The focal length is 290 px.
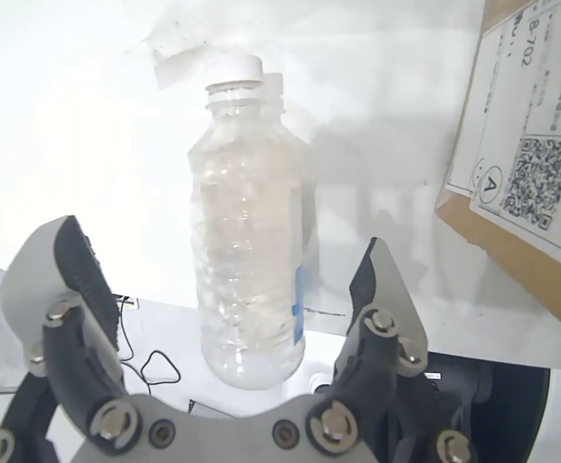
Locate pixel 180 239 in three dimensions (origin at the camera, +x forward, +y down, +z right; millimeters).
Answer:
(210, 6, -74)

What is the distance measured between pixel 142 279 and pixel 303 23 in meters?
0.212

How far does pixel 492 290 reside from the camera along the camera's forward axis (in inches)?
7.77

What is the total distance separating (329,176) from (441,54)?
8.3 centimetres

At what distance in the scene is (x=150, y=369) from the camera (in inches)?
43.98

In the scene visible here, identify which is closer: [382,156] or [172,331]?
[382,156]

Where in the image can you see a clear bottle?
(246, 222)

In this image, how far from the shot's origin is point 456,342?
21.3 cm

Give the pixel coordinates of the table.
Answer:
[61, 55]

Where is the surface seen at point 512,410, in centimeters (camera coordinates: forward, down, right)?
(58.0, 33.2, 43.1)

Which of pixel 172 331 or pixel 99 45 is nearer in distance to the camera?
pixel 99 45

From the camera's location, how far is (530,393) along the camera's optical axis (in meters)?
0.546

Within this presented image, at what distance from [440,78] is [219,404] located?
1.243m

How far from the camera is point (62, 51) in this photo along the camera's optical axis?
0.569ft

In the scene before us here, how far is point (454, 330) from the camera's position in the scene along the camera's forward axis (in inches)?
8.27

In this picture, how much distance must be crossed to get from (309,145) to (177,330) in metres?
1.040

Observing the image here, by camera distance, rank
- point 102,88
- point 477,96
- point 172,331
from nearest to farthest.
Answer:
point 477,96, point 102,88, point 172,331

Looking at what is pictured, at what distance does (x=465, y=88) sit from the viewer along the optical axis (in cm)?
16.2

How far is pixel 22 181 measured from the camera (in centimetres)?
21.3
